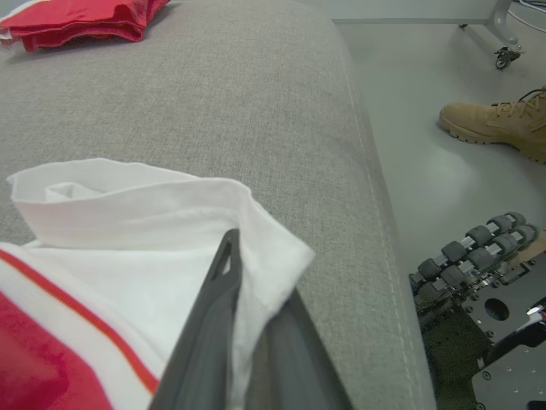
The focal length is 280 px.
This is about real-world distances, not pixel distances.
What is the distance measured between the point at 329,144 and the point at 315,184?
4.2 cm

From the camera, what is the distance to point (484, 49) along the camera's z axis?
3.560 ft

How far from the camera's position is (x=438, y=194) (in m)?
0.63

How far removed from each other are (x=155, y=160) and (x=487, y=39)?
1474 millimetres

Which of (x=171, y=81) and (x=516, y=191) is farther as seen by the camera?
(x=516, y=191)

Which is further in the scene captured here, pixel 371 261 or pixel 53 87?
pixel 53 87

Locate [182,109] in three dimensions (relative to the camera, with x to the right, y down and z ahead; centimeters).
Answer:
(-6.5, -6.8, 19.9)

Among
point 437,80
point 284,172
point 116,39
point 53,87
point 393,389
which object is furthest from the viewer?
point 437,80

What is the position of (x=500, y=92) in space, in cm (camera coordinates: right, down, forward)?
(69.7, -34.5, 88.9)

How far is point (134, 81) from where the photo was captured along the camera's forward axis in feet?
0.73

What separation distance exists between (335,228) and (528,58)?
4.504 ft

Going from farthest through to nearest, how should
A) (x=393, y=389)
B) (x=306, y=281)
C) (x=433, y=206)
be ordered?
1. (x=433, y=206)
2. (x=306, y=281)
3. (x=393, y=389)

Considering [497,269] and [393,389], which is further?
[497,269]

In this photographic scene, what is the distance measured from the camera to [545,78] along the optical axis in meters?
0.95

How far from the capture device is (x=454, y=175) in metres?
0.67

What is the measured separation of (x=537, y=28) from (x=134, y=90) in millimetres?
1673

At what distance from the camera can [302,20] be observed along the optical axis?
0.33 meters

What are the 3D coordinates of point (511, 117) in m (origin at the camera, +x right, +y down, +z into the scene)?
(0.554, -0.204, 0.674)

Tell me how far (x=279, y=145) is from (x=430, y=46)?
3.988 feet

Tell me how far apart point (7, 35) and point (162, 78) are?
17.9cm

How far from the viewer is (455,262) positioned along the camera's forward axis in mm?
329

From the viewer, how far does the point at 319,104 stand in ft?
0.73

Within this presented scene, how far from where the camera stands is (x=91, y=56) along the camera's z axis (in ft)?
0.85
